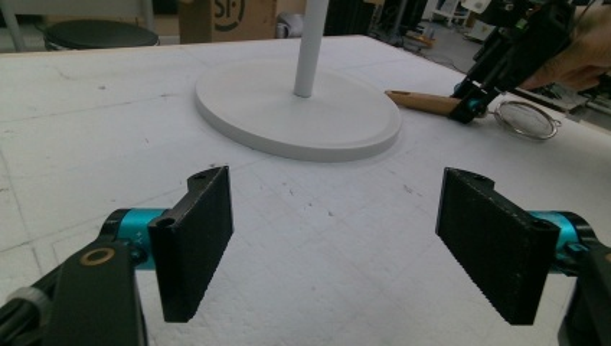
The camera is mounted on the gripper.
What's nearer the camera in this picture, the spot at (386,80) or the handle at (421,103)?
handle at (421,103)
